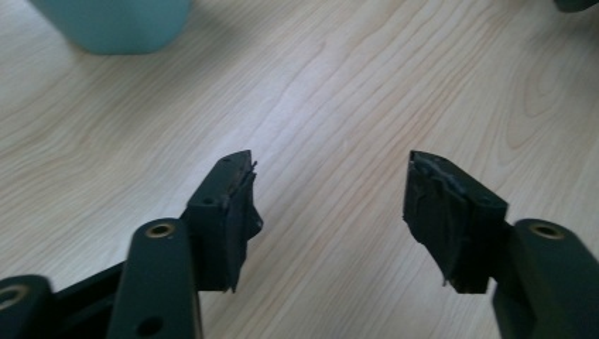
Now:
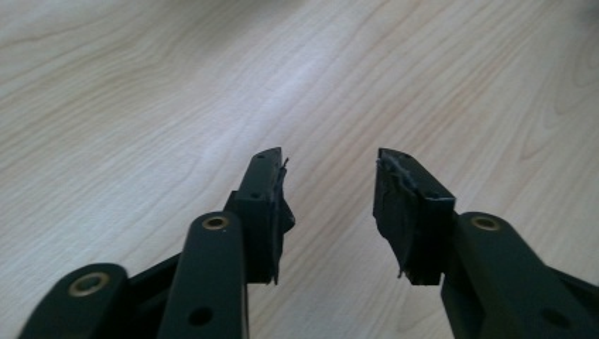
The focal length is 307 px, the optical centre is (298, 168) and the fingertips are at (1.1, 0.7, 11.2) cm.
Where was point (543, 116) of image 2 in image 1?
[496, 153]
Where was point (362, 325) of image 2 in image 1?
out of view
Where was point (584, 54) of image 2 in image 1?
[531, 82]
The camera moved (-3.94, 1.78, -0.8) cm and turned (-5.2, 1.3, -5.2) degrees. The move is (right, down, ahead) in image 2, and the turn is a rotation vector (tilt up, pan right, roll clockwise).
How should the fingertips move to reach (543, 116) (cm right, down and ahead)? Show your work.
Match in image 1: (496, 153)
Lens distortion: small
With the camera's turn undone = (496, 153) rotated by (5.2, -1.3, 5.2) degrees = (489, 143)
Shift in x = 489 - 543 = -54 px
Pixels from centre = 489 - 298 = 191 px
Depth = (focal length × move right - pixels from centre × move ahead) / shift = (307 × (-3.94) - 191 × (-0.8)) / (-54) = (-1209.58 - (-152.8)) / (-54) = -1056.78 / (-54) = 19.6 cm
Right of the camera ≈ 15.9 cm
Down from the camera ≈ -3.4 cm
From the fingertips = (right, down, depth) - fingertips = (15.9, -3.4, 19.6) - (1.1, 0.7, 11.2) = (14.8, -4.1, 8.4) cm
If I closed now, would that point be between the fingertips? no
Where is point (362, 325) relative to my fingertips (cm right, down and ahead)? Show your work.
Match in image 1: out of view, so can't triangulate
Depth by eye ≈ 14.5 cm
Right of the camera = (x - centre x) × depth / focal length = (362 - 298) × 14.5 / 307 = 3.0 cm
Down from the camera = (y - centre y) × depth / focal length = (325 - 168) × 14.5 / 307 = 7.4 cm
From the fingertips = (right, down, depth) - fingertips = (3.0, 7.4, 14.5) - (1.1, 0.7, 11.2) = (1.9, 6.7, 3.3) cm
If I closed now, would that point be between the fingertips? no
